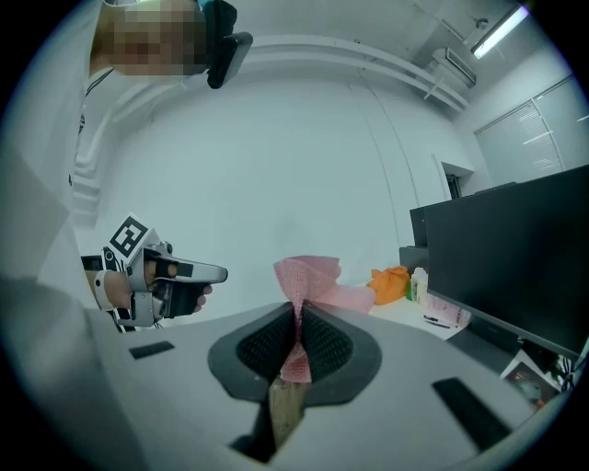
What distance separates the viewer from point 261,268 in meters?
0.895

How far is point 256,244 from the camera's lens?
90.8 cm

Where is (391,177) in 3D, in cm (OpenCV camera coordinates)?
(82.6, -49.4, 103.8)

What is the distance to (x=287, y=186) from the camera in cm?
96.3

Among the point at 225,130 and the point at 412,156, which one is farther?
the point at 412,156

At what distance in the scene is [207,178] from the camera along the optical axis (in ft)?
2.950

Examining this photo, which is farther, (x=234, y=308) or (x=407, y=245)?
(x=407, y=245)

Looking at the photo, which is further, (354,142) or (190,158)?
(354,142)

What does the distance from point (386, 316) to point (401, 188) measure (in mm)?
1083

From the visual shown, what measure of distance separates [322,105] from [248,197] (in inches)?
45.68

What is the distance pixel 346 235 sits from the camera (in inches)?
38.35

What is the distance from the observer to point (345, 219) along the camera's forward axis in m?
0.982

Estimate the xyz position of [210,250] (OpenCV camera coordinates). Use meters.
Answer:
(-0.597, 0.119, 0.867)

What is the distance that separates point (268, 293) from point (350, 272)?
593mm

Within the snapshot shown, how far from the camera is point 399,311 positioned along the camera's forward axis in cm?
49.3

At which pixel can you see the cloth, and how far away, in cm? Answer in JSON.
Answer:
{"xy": [303, 275], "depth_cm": 10.6}

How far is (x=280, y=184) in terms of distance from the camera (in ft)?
3.144

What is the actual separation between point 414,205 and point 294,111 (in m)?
1.372
